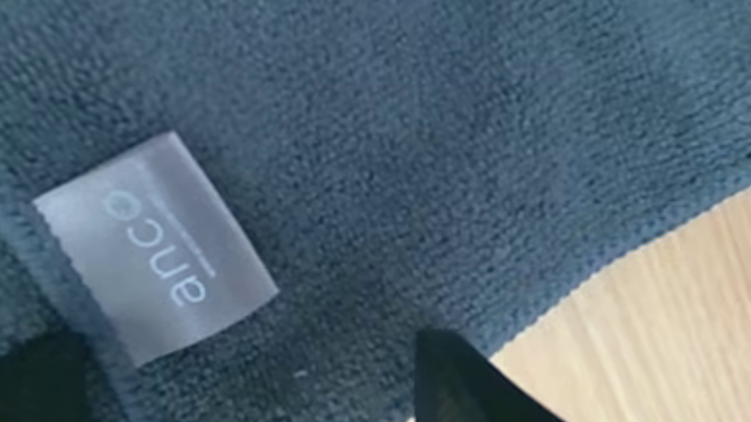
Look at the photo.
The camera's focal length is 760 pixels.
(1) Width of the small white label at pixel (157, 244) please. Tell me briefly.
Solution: Best guess: 19 mm.
